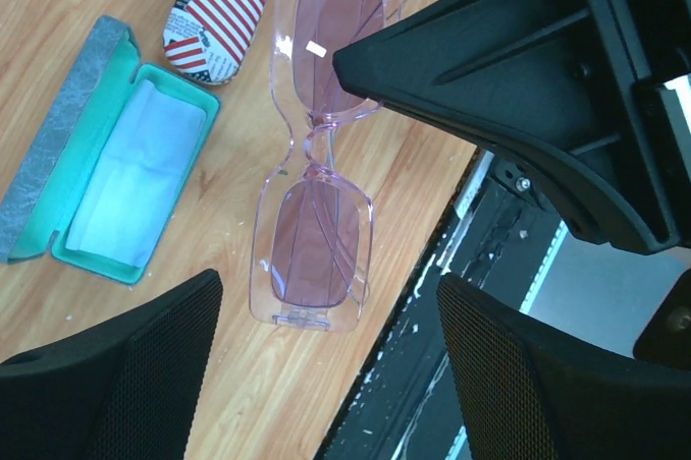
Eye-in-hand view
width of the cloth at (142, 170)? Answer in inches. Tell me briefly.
Best guess: 2.3 inches.
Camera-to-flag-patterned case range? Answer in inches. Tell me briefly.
12.7 inches, roughly.
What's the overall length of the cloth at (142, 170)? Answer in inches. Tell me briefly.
5.2 inches end to end.
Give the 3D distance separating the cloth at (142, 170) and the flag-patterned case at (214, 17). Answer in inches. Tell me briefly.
5.0 inches or so.
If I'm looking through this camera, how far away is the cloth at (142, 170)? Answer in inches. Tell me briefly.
Roughly 13.4 inches.
